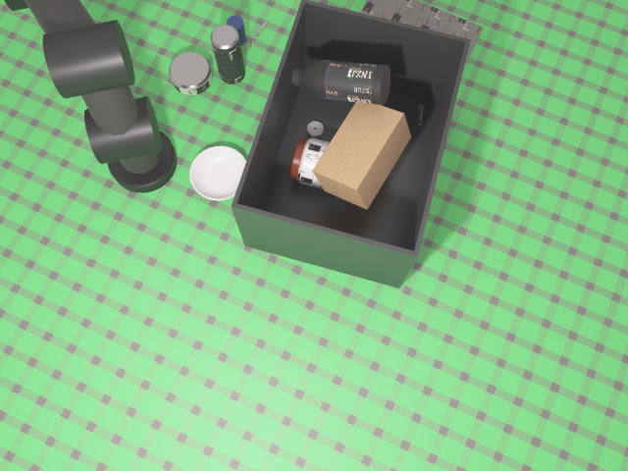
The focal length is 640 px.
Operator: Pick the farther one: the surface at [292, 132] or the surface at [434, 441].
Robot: The surface at [292, 132], it's more distant.
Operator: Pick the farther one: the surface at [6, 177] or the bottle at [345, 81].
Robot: The surface at [6, 177], it's more distant.
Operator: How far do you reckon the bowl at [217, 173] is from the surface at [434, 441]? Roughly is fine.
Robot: Roughly 0.6 m in a straight line.
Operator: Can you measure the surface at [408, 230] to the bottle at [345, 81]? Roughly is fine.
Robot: Roughly 0.3 m in a straight line.
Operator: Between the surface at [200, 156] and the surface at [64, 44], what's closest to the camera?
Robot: It's the surface at [64, 44].
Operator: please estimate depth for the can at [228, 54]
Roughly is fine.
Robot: About 1.2 m from the camera.
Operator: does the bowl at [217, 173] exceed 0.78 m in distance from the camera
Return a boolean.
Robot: true
